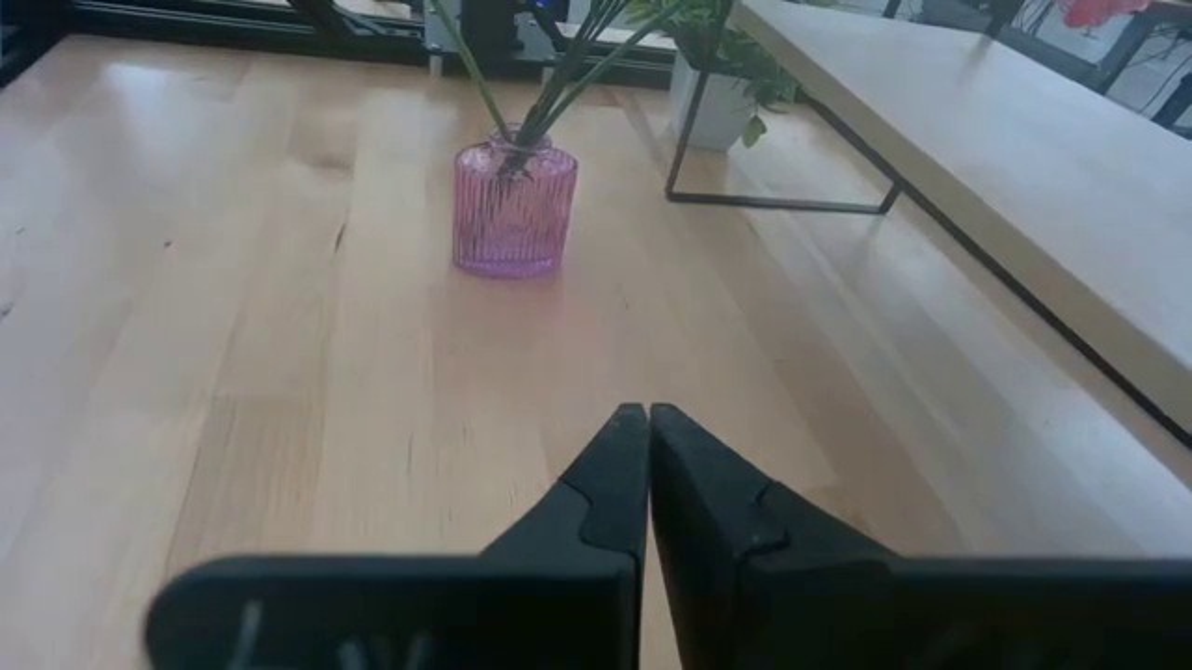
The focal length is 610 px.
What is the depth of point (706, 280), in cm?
39.4
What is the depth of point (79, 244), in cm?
31.3
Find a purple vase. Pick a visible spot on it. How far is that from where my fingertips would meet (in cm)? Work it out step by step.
Where the fingertips would meet: pixel (652, 434), depth ≈ 10.9 cm
Purple vase: pixel (514, 179), depth ≈ 31.1 cm
Ahead = object depth - fingertip depth = 31.1 - 10.9 = 20.2 cm
Right of the fingertips ≈ -5.1 cm
Down from the fingertips ≈ -9.7 cm
Total distance = √(ahead² + right² + down²) = √(20.2² + (-5.1)² + (-9.7)²) = 23.0 cm
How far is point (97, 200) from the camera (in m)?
0.343
